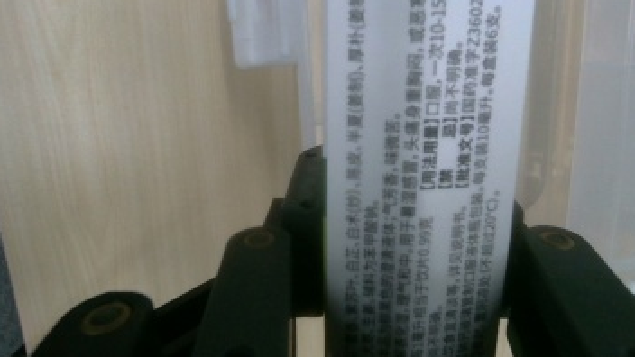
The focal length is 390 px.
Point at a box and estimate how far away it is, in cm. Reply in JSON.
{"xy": [430, 103], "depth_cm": 6.0}
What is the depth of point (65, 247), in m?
0.278
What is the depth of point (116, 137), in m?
0.266
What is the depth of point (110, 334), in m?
0.054
